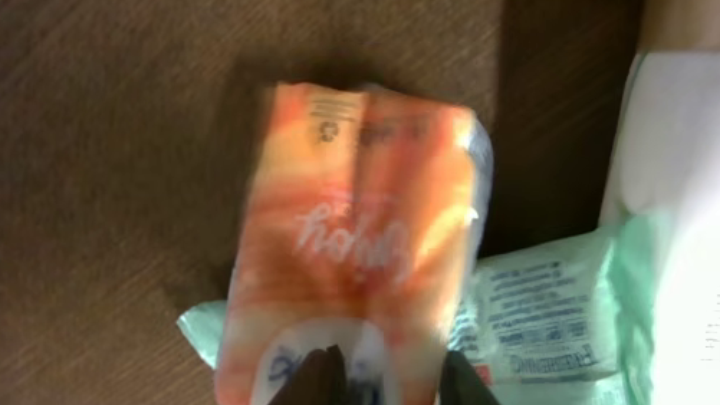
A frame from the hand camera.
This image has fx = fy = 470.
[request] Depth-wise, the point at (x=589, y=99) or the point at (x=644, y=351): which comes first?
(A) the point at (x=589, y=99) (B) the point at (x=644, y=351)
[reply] (B) the point at (x=644, y=351)
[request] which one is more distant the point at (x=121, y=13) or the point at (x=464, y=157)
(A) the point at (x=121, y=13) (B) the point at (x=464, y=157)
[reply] (A) the point at (x=121, y=13)
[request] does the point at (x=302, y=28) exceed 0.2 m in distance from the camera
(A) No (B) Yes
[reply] (A) No
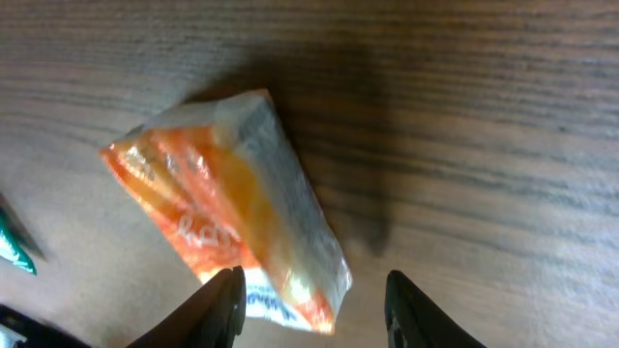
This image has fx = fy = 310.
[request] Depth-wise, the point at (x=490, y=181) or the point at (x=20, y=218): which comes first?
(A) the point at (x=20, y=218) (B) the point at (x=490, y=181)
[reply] (B) the point at (x=490, y=181)
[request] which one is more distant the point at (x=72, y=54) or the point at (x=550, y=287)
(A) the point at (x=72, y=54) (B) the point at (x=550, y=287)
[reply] (A) the point at (x=72, y=54)
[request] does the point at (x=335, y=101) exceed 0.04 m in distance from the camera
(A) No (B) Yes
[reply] (B) Yes
